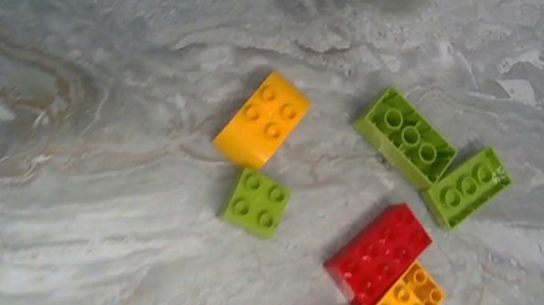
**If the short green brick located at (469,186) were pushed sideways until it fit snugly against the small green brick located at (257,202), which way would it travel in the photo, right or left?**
left

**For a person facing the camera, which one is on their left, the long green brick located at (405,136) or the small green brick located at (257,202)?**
the long green brick

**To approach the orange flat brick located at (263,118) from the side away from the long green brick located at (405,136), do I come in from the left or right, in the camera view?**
left

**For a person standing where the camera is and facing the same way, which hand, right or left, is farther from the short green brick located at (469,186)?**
left

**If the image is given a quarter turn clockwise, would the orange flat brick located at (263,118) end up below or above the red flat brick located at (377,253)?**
above

